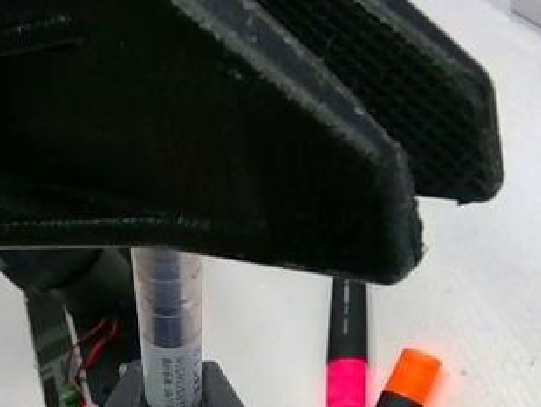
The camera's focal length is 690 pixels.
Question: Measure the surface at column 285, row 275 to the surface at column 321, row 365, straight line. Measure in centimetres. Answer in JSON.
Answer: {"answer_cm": 8.5}

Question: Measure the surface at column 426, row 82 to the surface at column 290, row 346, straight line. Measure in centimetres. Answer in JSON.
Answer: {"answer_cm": 44.1}

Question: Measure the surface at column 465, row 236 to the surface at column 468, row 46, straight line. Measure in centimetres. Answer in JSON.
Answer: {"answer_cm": 19.2}

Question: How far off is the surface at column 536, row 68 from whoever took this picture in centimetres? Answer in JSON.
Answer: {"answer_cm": 57.8}

